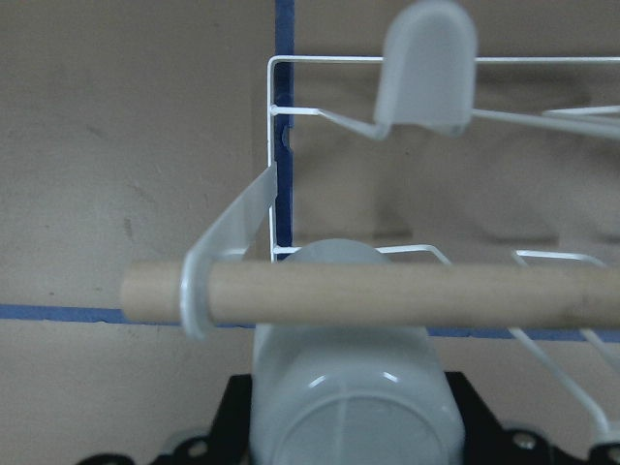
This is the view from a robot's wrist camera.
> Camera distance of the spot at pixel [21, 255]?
I'd estimate 274 mm.
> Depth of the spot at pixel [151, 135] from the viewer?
I'd estimate 252 mm.
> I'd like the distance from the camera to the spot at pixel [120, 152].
Approximately 256 mm.
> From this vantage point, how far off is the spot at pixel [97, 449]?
About 309 mm from the camera.
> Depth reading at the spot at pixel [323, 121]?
246 mm, roughly.
